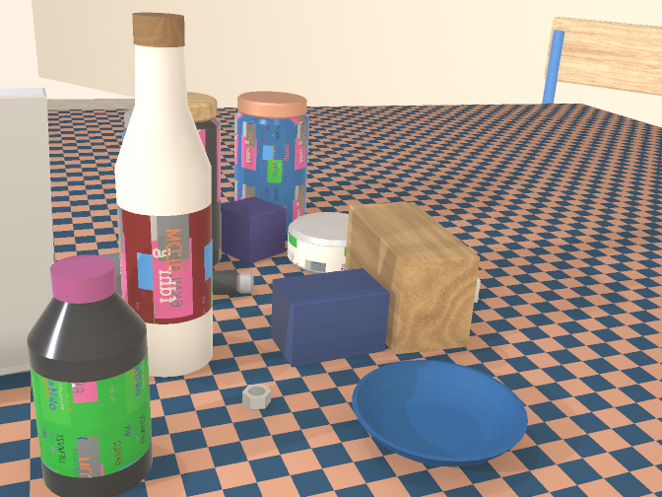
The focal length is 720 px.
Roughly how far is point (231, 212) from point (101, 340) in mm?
331

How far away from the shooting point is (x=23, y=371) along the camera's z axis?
486 millimetres

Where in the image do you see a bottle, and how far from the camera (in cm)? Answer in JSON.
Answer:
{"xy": [165, 205], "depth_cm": 44.6}

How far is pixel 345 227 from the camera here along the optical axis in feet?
2.23

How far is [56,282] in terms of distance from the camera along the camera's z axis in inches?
13.76

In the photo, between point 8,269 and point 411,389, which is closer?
point 8,269

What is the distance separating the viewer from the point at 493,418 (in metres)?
0.45

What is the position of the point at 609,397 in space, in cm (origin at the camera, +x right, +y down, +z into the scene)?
(19.2, 10.3, 49.2)

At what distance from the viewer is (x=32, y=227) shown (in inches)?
15.91

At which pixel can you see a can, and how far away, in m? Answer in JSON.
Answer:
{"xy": [318, 242], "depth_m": 0.647}

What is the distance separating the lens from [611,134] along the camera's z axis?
132.4 centimetres

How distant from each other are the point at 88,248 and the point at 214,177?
0.515 ft

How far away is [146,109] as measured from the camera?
0.44m

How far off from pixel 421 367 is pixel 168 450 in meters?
0.17

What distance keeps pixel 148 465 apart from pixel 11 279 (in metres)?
0.14

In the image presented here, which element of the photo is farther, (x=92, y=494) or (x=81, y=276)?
(x=92, y=494)

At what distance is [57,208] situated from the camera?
789 millimetres

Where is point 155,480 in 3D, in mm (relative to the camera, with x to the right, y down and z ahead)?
(-95, 126, 394)

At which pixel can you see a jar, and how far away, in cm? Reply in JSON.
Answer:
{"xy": [272, 150], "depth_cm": 70.6}

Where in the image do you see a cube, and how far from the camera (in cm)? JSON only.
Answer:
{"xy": [252, 229], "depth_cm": 66.4}
